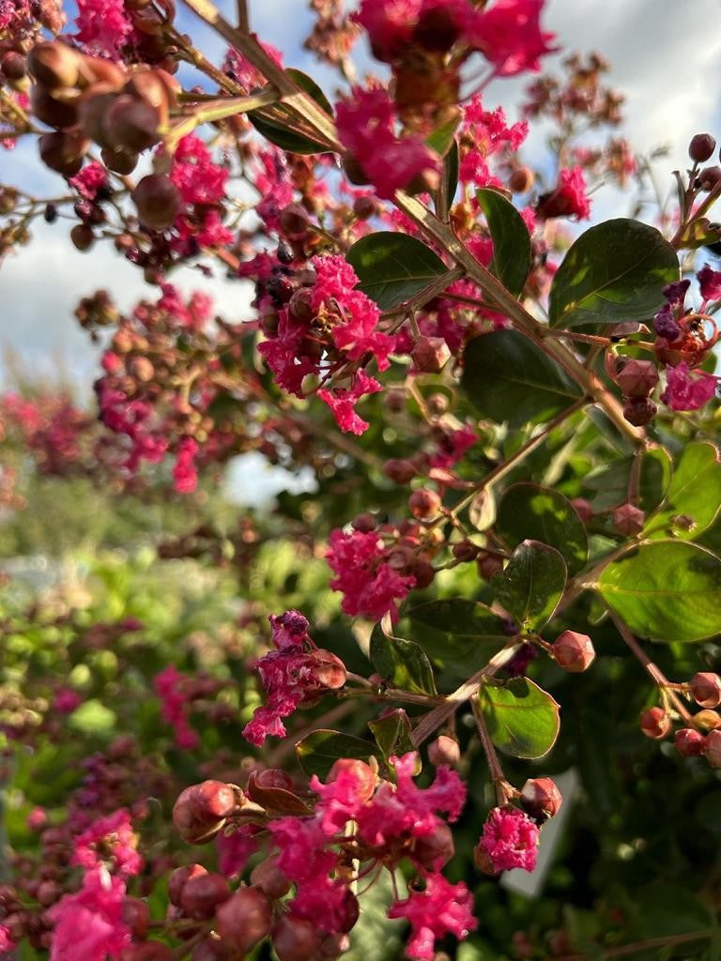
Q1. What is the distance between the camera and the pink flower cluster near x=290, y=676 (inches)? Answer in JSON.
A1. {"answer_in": 8.1}

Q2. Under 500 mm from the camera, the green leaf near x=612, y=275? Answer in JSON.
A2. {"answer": true}

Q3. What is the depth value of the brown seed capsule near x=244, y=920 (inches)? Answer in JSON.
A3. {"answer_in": 6.6}

